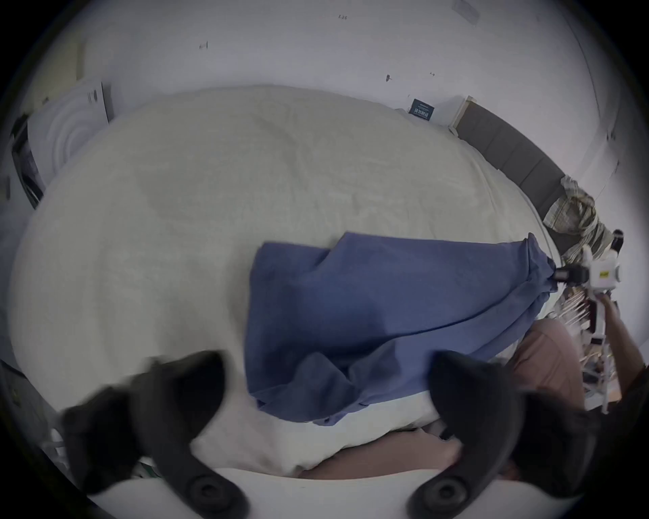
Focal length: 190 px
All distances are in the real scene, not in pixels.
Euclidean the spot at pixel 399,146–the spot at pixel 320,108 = 26.3 cm
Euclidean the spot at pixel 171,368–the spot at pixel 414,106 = 145.7 cm
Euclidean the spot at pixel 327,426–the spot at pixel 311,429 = 1.3 cm
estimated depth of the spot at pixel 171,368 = 5.0 cm
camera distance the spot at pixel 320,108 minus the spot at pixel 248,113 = 11.2 cm
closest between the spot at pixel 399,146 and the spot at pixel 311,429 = The spot at pixel 311,429
